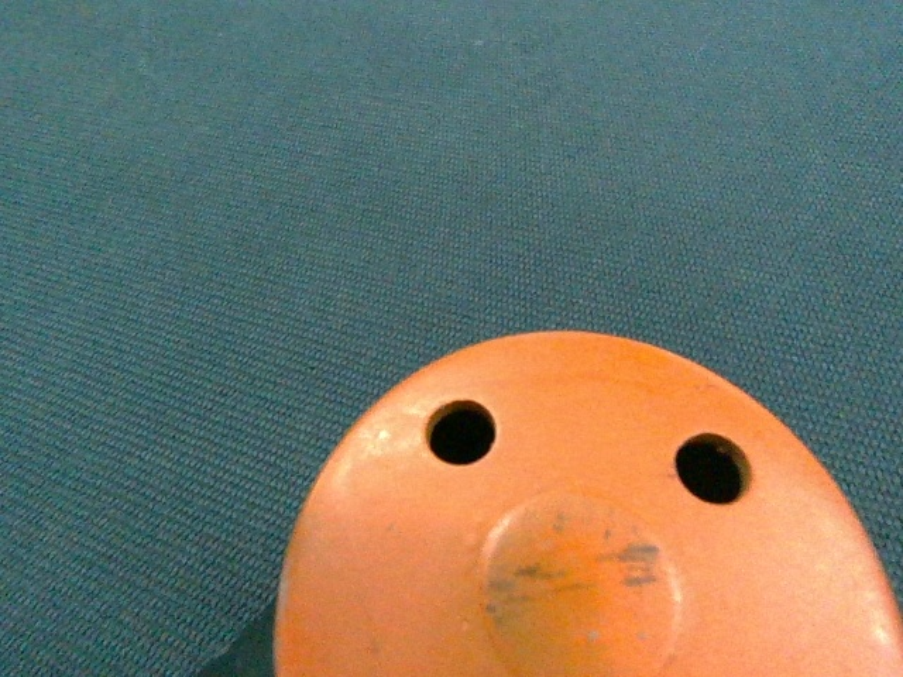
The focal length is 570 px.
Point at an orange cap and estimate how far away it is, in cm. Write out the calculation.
Position in the image: (594, 523)
Edge pixels: (305, 504), (848, 504)
Apparent size = 848 − 305 = 543 px
Actual size ≈ 6.5 cm
Distance = focal length × actual size / apparent size = 570 × 6.5 / 543 = 6.8 cm
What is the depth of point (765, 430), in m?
0.071
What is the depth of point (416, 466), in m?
0.072
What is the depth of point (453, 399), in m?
0.076
